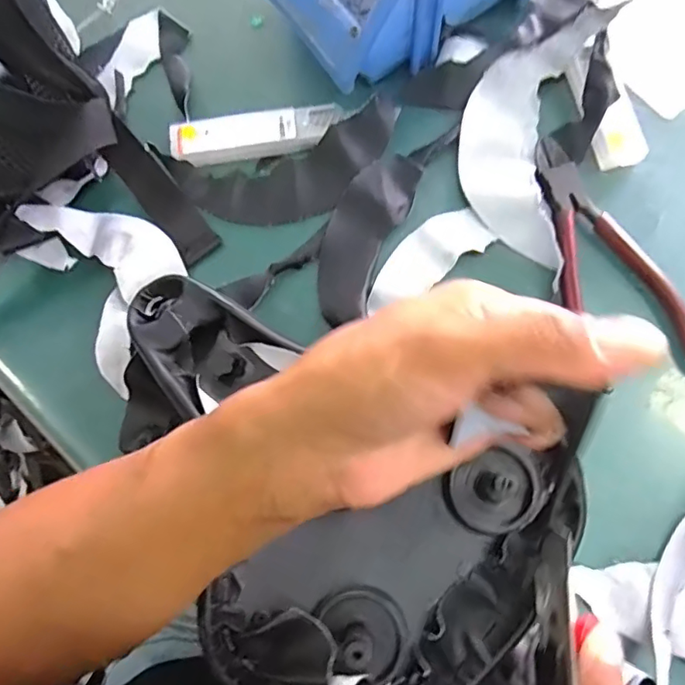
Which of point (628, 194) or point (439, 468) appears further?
point (628, 194)

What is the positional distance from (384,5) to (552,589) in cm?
30.7

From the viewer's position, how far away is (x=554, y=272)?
1.038 ft

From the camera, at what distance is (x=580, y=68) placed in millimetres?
352

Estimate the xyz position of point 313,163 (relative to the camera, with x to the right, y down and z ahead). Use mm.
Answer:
(-18, -111, 346)

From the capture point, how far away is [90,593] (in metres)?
0.21

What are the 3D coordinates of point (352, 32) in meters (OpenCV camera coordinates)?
(0.006, -0.176, 0.321)

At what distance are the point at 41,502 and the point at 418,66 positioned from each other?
32.7 centimetres

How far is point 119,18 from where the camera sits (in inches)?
15.35

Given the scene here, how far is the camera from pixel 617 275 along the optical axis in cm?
32.3

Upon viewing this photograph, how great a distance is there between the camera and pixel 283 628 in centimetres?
22.9

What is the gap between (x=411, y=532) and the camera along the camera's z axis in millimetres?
257

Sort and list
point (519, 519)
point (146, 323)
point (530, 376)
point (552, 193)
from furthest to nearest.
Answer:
point (552, 193) → point (146, 323) → point (519, 519) → point (530, 376)

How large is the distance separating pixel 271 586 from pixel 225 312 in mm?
136

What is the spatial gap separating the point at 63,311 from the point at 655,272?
35.5 cm

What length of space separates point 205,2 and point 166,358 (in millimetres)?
269

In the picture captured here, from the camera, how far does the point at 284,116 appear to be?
347 millimetres

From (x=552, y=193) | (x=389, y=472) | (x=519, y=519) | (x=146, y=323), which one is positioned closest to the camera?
(x=389, y=472)

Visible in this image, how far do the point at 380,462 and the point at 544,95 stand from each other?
0.953 feet

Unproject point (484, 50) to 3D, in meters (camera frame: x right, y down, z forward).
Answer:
(0.090, -0.183, 0.354)

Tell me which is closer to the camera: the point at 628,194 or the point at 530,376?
the point at 530,376

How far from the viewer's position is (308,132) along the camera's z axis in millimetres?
347

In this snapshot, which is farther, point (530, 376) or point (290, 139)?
point (290, 139)
